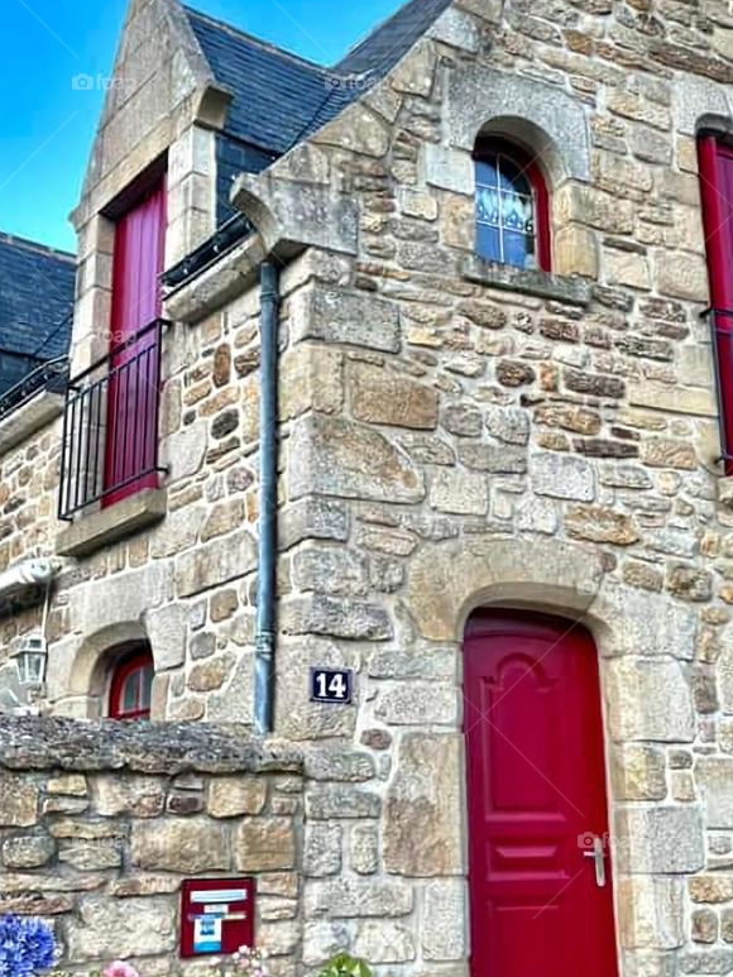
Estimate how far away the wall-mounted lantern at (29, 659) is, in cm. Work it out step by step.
Edges: (33, 634), (27, 690)
True span: about 31.1 cm
Apparent span = sqrt((33 - 27)^2 + (690 - 634)^2) = 56 px
Focal length: about 1220 px
Depth = focal length * true span / apparent span = 1220 * 31.1 / 56 = 677.5 cm
